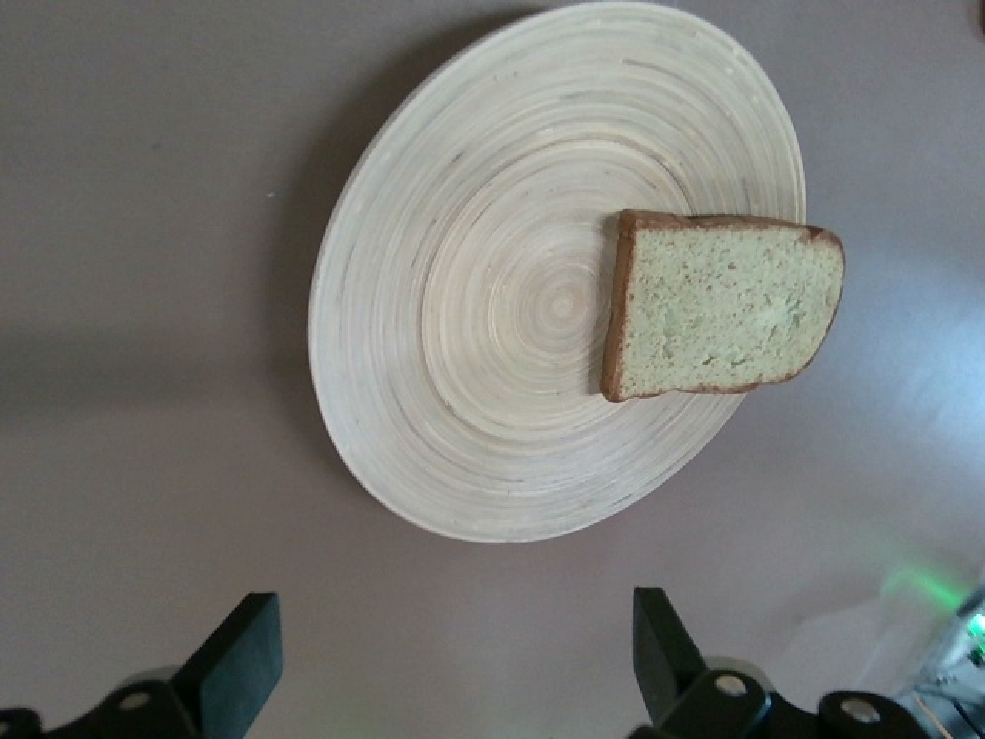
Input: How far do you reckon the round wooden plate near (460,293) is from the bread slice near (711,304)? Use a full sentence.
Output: The actual distance between the round wooden plate near (460,293) and the bread slice near (711,304) is close to 15.2 centimeters.
